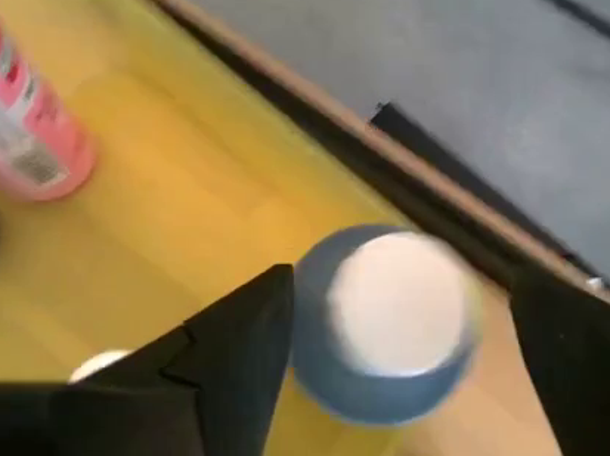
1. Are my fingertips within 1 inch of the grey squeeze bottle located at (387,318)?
Yes
